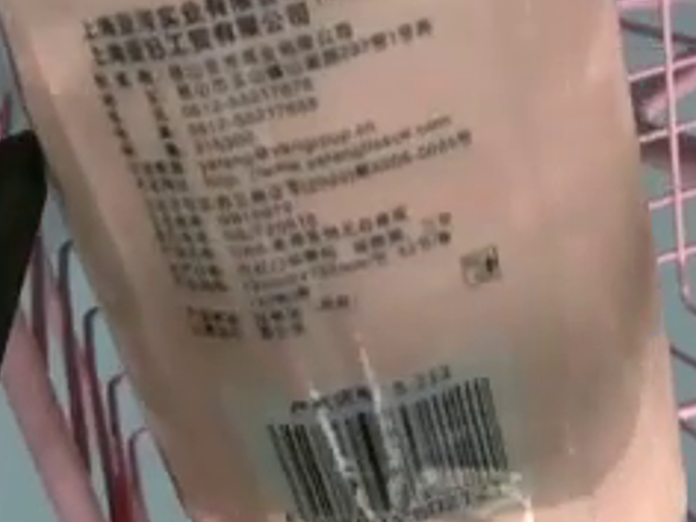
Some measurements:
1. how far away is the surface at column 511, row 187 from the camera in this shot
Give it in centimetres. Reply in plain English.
Roughly 12.0 cm from the viewpoint.
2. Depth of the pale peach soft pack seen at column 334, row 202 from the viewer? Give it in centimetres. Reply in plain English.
I'd say 11.6 cm.
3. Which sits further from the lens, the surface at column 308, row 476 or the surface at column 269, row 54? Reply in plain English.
The farther one is the surface at column 308, row 476.
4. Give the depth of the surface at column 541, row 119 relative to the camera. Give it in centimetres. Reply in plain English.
It's about 11.8 cm away.
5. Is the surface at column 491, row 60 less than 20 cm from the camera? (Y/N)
Y
